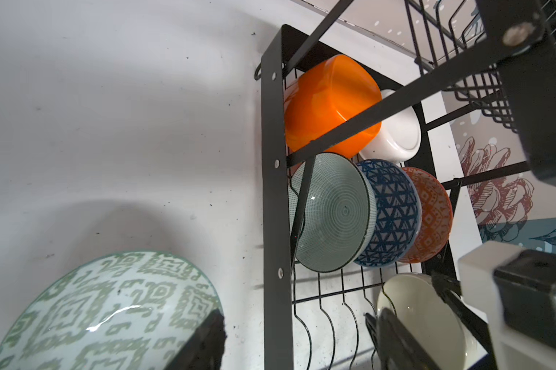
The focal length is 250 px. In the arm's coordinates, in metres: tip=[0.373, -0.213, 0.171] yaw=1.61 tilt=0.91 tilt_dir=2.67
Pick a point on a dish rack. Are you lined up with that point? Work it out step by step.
Dish rack: at (509, 62)
Where the gripper would land if lowered straight down: (215, 291)
Error right in the image ≈ 0.061 m
Error up in the image ≈ 0.092 m
Image right, in the arm's axes = (cos(yaw), sin(yaw)) = (cos(1.61), sin(1.61)) = (-0.039, 0.999)
Image up, in the arm's axes = (-sin(yaw), cos(yaw)) = (-0.999, -0.039)
Move = error right · image right + error up · image up = 0.061 · (-0.039, 0.999) + 0.092 · (-0.999, -0.039) = (-0.094, 0.057) m
New position = tip + move = (0.373, -0.213) + (-0.094, 0.057) = (0.279, -0.156) m
Length of the move = √((-0.094)² + 0.057²) = 0.110 m
Lined up (within 0.02 m)? 0.110 ≥ 0.02, so no
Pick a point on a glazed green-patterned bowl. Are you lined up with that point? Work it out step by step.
Glazed green-patterned bowl: at (94, 339)
Where the gripper would land if lowered straight down: (215, 291)
Error right in the image ≈ -0.071 m
Error up in the image ≈ -0.030 m
Image right, in the arm's axes = (cos(yaw), sin(yaw)) = (cos(1.61), sin(1.61)) = (-0.039, 0.999)
Image up, in the arm's axes = (-sin(yaw), cos(yaw)) = (-0.999, -0.039)
Move = error right · image right + error up · image up = -0.071 · (-0.039, 0.999) + (-0.030) · (-0.999, -0.039) = (0.033, -0.070) m
New position = tip + move = (0.373, -0.213) + (0.033, -0.070) = (0.406, -0.283) m
Length of the move = √(0.033² + (-0.070)²) = 0.077 m
Lined up (within 0.02 m)? 0.077 ≥ 0.02, so no
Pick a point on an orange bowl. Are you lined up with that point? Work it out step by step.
Orange bowl: at (334, 91)
Where the gripper would land if lowered straight down: (215, 291)
Error right in the image ≈ 0.089 m
Error up in the image ≈ 0.172 m
Image right, in the arm's axes = (cos(yaw), sin(yaw)) = (cos(1.61), sin(1.61)) = (-0.039, 0.999)
Image up, in the arm's axes = (-sin(yaw), cos(yaw)) = (-0.999, -0.039)
Move = error right · image right + error up · image up = 0.089 · (-0.039, 0.999) + 0.172 · (-0.999, -0.039) = (-0.175, 0.082) m
New position = tip + move = (0.373, -0.213) + (-0.175, 0.082) = (0.198, -0.131) m
Length of the move = √((-0.175)² + 0.082²) = 0.193 m
Lined up (within 0.02 m)? 0.193 ≥ 0.02, so no
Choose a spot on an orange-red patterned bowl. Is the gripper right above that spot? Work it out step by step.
Orange-red patterned bowl: at (436, 218)
Where the gripper would land if lowered straight down: (215, 291)
Error right in the image ≈ 0.239 m
Error up in the image ≈ 0.064 m
Image right, in the arm's axes = (cos(yaw), sin(yaw)) = (cos(1.61), sin(1.61)) = (-0.039, 0.999)
Image up, in the arm's axes = (-sin(yaw), cos(yaw)) = (-0.999, -0.039)
Move = error right · image right + error up · image up = 0.239 · (-0.039, 0.999) + 0.064 · (-0.999, -0.039) = (-0.073, 0.236) m
New position = tip + move = (0.373, -0.213) + (-0.073, 0.236) = (0.300, 0.023) m
Length of the move = √((-0.073)² + 0.236²) = 0.247 m
Lined up (within 0.02 m)? 0.247 ≥ 0.02, so no
